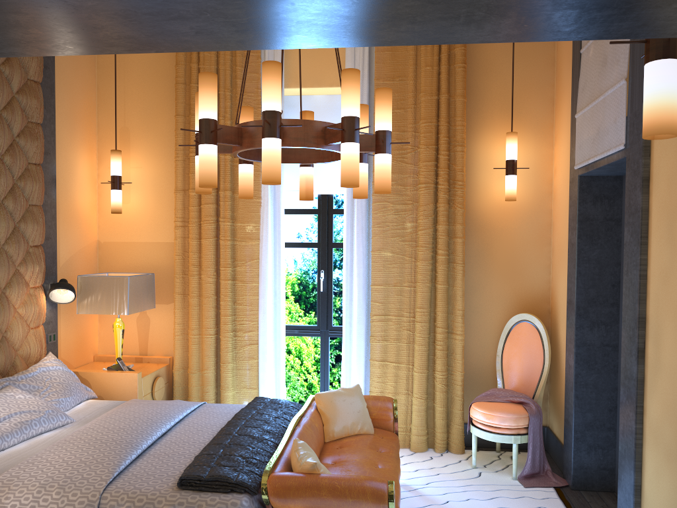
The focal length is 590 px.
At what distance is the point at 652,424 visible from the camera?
9.34 feet

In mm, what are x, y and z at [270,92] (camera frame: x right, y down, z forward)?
(-298, -756, 2556)

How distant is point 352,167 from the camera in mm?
2670

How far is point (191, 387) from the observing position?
4.93 metres

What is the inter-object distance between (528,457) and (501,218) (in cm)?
187

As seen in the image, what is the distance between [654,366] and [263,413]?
88.2 inches

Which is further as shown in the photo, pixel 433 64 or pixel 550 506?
pixel 433 64

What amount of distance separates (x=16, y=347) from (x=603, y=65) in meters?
4.20

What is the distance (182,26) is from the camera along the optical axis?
1.15 m

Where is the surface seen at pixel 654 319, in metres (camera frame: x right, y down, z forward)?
(1.53, 0.26, 2.84)

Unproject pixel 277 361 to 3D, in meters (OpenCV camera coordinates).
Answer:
(-0.52, 0.81, 4.99)

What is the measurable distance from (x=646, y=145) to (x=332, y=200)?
2805mm

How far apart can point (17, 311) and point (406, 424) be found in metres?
3.04

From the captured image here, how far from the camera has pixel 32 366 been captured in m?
4.08

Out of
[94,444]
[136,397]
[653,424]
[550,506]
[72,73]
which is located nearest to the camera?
[653,424]

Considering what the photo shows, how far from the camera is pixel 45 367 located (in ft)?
13.3

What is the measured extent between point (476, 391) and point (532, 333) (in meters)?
0.70

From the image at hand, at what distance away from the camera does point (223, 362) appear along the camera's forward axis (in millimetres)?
4890

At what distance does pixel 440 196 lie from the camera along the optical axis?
4.66 metres

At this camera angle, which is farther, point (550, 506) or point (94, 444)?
point (550, 506)

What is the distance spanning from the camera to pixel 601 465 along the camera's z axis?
4.02 meters

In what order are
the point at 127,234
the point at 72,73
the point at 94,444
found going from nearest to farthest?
the point at 94,444, the point at 72,73, the point at 127,234
